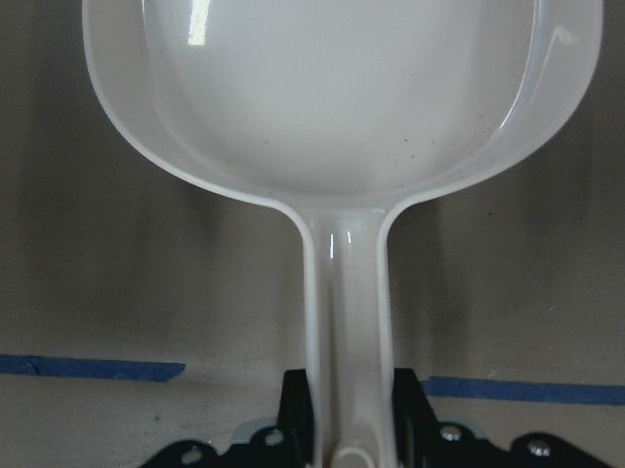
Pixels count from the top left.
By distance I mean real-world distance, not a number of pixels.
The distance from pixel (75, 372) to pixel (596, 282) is 28 centimetres.
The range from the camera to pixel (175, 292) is 24 centimetres.
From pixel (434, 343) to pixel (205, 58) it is 19 centimetres.
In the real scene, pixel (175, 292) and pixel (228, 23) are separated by 14 centimetres, point to point.
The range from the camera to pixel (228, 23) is 23 centimetres.
